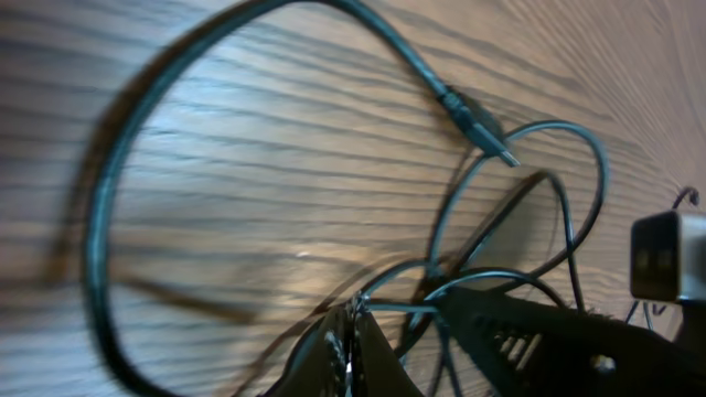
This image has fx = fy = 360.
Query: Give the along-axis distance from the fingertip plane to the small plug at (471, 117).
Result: ~8.4 cm.
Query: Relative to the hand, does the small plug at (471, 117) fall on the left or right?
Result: Right.
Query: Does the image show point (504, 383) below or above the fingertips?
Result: Below.
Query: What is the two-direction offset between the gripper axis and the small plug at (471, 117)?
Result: Right by 5.2 cm, up by 3.6 cm.
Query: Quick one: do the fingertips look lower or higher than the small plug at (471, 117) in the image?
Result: Lower.
